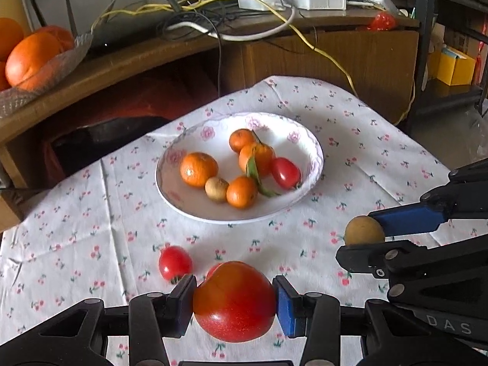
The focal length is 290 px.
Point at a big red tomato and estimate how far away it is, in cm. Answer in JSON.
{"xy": [234, 302], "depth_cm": 12.2}
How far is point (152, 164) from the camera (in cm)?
37.3
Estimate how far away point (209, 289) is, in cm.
12.8
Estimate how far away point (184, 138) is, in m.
0.351
